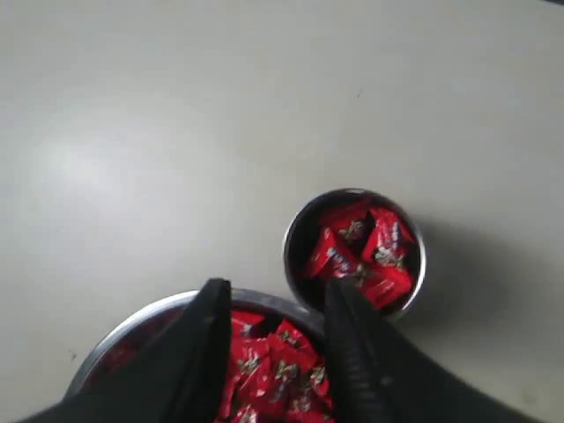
Along the line the hand is pointing, how far ahead of the fingertips does the cup at pixel 291,238 lie? No need to be exact.

0.09 m

If the jaws kept going straight ahead, would they pass within 0.05 m of the cup at pixel 291,238? Reply YES or NO.

YES

